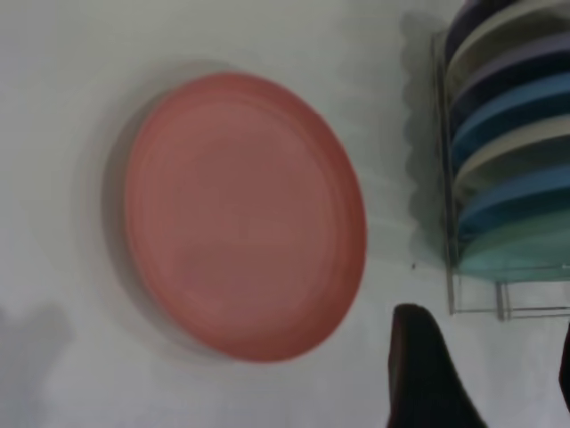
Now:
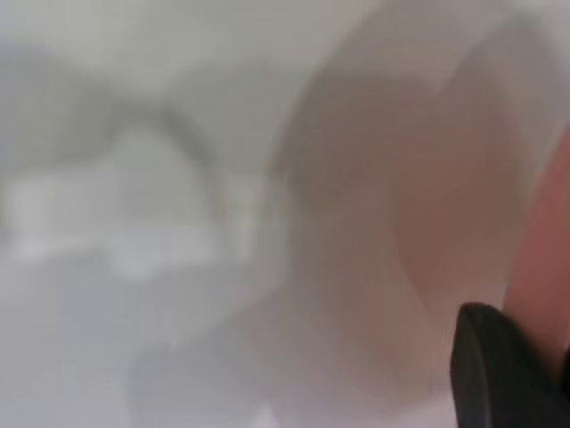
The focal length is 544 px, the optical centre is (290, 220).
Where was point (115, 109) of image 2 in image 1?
[90, 150]
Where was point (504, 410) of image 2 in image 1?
on the gripper
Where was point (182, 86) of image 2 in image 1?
[119, 142]
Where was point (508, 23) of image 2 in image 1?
[274, 122]
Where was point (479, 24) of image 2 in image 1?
[261, 122]
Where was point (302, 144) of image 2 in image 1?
[175, 170]
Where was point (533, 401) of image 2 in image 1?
on the gripper
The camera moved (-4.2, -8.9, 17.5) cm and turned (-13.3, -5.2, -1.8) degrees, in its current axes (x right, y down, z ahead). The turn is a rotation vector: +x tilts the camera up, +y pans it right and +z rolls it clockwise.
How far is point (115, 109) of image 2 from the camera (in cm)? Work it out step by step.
In image 1: (90, 150)
Lens distortion: small
Corrected for the turn = (90, 150) rotated by (13.3, 5.2, 1.8) degrees = (139, 13)
Shift in y = 13 - 109 = -96 px
Pixels from centre = 13 - 220 = -207 px
Depth = (focal length * move down - pixels from centre * move ahead) / shift = (544 * (-8.9) - (-207) * 17.5) / (-96) = (-4841.6 - (-3622.5)) / (-96) = -1219.1 / (-96) = 12.7 cm
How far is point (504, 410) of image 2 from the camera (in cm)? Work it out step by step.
In image 1: it moves with the camera, so can't triangulate
Depth ~ 8.6 cm
